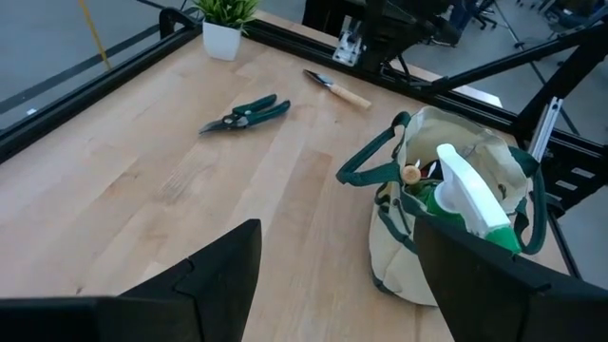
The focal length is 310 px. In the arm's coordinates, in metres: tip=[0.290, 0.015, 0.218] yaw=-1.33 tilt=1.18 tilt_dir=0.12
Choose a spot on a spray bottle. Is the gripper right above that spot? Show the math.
Spray bottle: pixel (461, 199)
Going straight down, the gripper lands: below the image
Error right in the image: about 0.111 m
Error up in the image: about 0.075 m
Image right, in the arm's axes = (cos(yaw), sin(yaw)) = (cos(-1.33), sin(-1.33)) = (0.238, -0.971)
Image up, in the arm's axes = (-sin(yaw), cos(yaw)) = (0.971, 0.238)
Move = error right * image right + error up * image up = 0.111 * (0.238, -0.971) + 0.075 * (0.971, 0.238) = (0.099, -0.090) m
Target = tip + move = (0.290, 0.015) + (0.099, -0.090) = (0.389, -0.075) m
Length of the move = sqrt(0.099^2 + (-0.090)^2) = 0.134 m
Lined up (within 0.02 m)? 0.134 >= 0.02, so no
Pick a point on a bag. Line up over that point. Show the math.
Bag: pixel (505, 165)
Going straight down, the gripper lands: below the image
Error right in the image: about 0.212 m
Error up in the image: about 0.160 m
Image right, in the arm's axes = (cos(yaw), sin(yaw)) = (cos(-1.33), sin(-1.33)) = (0.238, -0.971)
Image up, in the arm's axes = (-sin(yaw), cos(yaw)) = (0.971, 0.238)
Move = error right * image right + error up * image up = 0.212 * (0.238, -0.971) + 0.160 * (0.971, 0.238) = (0.206, -0.168) m
Target = tip + move = (0.290, 0.015) + (0.206, -0.168) = (0.496, -0.153) m
Length of the move = sqrt(0.206^2 + (-0.168)^2) = 0.266 m
Lined up before the move (within 0.02 m)? 0.266 >= 0.02, so no
